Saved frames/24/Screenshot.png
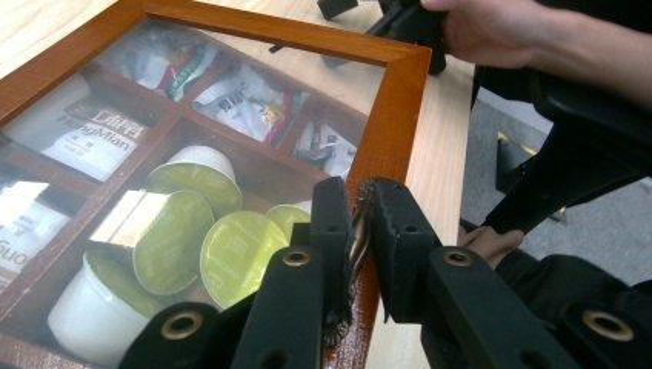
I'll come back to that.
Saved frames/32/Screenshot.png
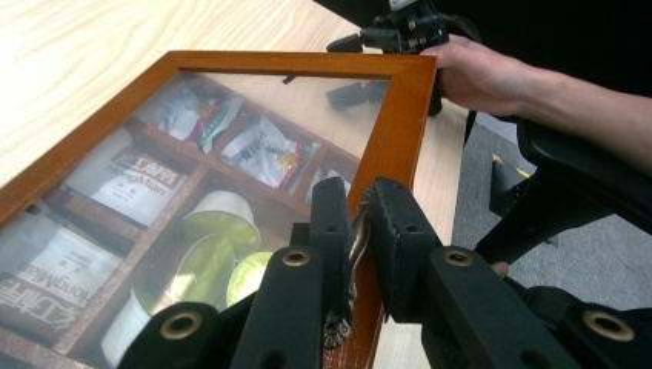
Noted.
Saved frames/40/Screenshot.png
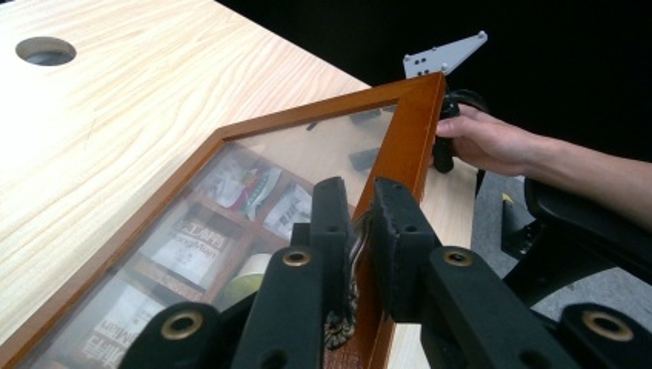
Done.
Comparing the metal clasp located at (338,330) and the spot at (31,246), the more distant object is the spot at (31,246).
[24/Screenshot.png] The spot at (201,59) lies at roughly 20.8 centimetres from the camera.
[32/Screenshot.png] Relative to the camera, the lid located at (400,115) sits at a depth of 18.5 centimetres.
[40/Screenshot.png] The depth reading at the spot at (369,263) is 10.9 centimetres.
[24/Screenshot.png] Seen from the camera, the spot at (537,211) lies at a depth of 45.3 centimetres.
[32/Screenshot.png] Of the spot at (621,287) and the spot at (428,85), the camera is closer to the spot at (428,85).
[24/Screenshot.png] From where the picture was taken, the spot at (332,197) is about 9.7 centimetres away.
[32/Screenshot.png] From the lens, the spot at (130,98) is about 22.7 centimetres away.
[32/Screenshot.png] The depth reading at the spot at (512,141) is 178.4 centimetres.
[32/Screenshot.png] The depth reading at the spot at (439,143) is 41.0 centimetres.
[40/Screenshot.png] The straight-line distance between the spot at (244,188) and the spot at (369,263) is 15.9 centimetres.
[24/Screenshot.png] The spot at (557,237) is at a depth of 133.9 centimetres.
